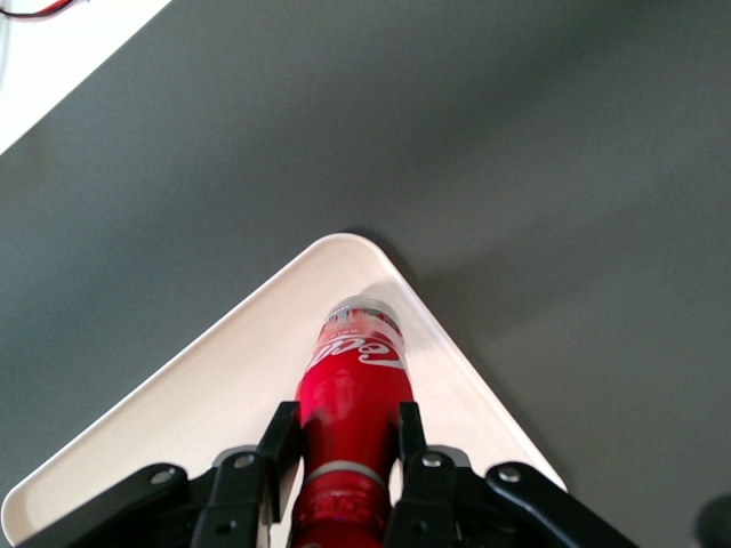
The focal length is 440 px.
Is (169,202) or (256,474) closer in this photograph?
(256,474)

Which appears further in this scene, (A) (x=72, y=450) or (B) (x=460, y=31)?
(A) (x=72, y=450)

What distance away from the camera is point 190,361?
31.9cm

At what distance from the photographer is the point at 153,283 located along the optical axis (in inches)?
12.41

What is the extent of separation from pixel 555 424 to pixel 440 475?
24.0 centimetres

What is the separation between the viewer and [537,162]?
0.28 metres

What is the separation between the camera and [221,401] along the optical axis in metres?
0.32

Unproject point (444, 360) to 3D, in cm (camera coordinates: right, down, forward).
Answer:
(5.1, 5.9, 30.4)

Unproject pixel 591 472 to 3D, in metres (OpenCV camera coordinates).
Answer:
(0.155, 0.139, 0.307)

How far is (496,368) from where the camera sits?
0.30m

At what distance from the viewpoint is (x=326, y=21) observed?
0.29 m

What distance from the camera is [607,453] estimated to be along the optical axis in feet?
1.00

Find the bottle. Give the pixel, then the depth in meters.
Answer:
(352, 400), 0.147 meters

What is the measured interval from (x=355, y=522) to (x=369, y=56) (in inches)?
10.68

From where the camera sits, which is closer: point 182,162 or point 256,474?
point 256,474

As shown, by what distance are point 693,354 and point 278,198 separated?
0.30 metres

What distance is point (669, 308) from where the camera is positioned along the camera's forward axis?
0.29m

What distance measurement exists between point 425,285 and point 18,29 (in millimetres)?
333
